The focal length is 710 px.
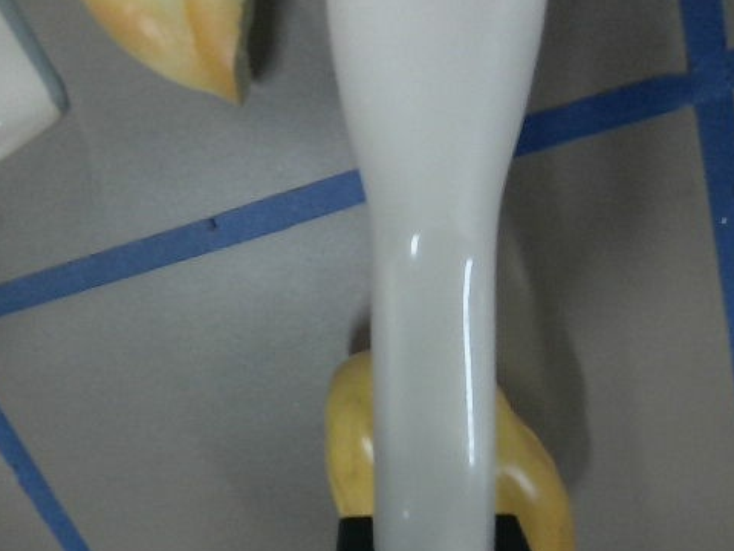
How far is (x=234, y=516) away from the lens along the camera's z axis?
246 millimetres

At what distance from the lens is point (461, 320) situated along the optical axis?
0.125 meters

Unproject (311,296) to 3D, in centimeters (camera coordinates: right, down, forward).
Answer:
(-1.7, 0.6, 21.2)

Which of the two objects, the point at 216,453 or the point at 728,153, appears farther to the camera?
the point at 216,453

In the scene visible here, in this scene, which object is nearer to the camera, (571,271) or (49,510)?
(571,271)

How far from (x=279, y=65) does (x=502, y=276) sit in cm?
8.5

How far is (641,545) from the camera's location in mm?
239

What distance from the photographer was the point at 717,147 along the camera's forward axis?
18.8 centimetres

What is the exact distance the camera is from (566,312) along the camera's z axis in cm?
20.9

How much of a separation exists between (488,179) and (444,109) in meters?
0.014

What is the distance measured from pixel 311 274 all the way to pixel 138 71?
7.2 centimetres

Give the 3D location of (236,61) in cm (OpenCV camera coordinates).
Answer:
(-3.2, -5.2, 17.4)

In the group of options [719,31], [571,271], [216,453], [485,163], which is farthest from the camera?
[216,453]

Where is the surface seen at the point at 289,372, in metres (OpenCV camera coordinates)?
(-0.024, 0.031, 0.222)

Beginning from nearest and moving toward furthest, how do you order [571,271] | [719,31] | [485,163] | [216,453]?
[485,163]
[719,31]
[571,271]
[216,453]

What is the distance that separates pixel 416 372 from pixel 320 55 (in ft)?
0.322

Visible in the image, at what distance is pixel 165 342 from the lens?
0.221 metres

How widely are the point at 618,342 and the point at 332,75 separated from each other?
0.372 ft

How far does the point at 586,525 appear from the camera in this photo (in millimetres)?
238

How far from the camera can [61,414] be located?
23.4 centimetres

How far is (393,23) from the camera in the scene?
0.388 ft

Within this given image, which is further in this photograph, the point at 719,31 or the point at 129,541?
the point at 129,541

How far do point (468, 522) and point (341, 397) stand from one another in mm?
66
